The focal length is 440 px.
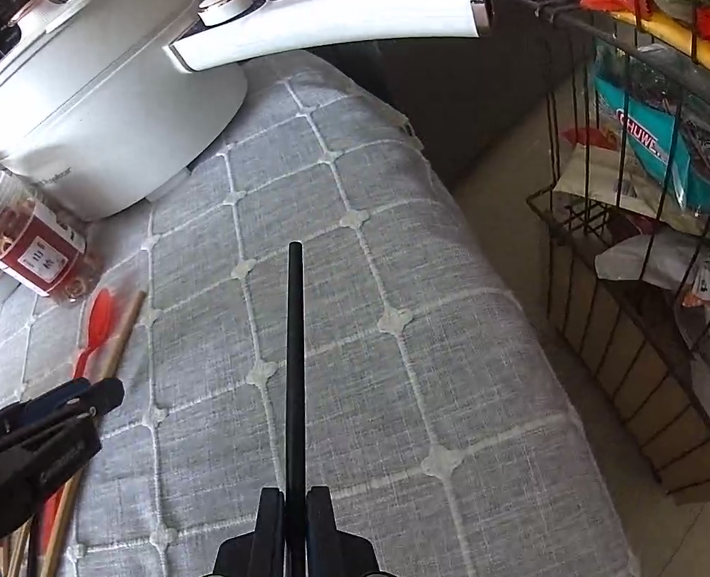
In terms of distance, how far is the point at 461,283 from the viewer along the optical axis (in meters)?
0.208

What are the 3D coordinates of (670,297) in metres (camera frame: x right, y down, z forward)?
(0.219, -0.008, 0.250)

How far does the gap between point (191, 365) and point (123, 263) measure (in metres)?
0.127

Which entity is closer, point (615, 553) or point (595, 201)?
point (615, 553)

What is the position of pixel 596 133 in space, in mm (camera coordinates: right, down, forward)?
(188, -130, 294)

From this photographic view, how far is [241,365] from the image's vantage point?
22.0cm

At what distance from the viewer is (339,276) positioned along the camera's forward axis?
0.230 m

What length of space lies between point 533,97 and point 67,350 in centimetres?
77.1

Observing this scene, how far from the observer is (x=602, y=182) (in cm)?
26.4

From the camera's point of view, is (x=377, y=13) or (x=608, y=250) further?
(x=608, y=250)

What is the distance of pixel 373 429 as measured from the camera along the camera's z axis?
180mm

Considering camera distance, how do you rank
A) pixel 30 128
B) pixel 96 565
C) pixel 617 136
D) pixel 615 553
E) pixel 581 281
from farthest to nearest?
1. pixel 581 281
2. pixel 617 136
3. pixel 30 128
4. pixel 96 565
5. pixel 615 553

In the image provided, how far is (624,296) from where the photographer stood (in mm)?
285

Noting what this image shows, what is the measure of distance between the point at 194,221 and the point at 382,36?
0.179m

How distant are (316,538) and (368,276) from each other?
0.154m

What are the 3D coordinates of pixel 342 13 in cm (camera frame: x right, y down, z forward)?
(-0.1, -15.8, 21.5)

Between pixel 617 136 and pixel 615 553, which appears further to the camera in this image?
pixel 617 136

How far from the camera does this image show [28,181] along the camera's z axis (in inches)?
10.70

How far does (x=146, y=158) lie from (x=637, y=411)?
45.9cm

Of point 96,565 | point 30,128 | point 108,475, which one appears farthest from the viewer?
point 30,128

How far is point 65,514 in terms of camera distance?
196mm

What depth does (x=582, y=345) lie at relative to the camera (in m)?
0.397

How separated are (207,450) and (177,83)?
25.5cm
